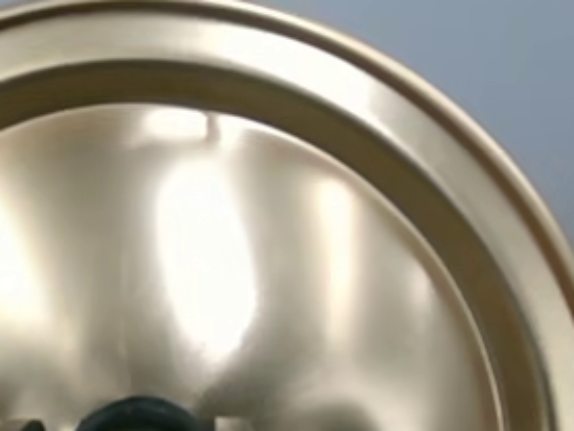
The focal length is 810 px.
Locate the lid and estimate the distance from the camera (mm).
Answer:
[159,273], 162 mm

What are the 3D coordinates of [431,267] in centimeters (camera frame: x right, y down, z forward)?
(2.9, 1.1, 16.8)

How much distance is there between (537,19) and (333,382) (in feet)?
0.816

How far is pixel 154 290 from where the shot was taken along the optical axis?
161 mm

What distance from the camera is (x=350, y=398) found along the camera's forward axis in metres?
0.162

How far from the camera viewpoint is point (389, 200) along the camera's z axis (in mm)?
169

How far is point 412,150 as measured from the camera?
16.3cm

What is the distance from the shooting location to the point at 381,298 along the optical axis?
6.52 inches

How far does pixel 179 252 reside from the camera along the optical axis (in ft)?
0.535

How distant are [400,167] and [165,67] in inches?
2.00

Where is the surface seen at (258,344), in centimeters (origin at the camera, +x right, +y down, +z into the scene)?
(-0.6, 2.6, 16.1)

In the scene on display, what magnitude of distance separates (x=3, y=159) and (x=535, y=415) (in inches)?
4.62

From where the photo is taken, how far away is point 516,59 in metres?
0.365

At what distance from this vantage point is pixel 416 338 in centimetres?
16.5

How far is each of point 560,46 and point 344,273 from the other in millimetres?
247
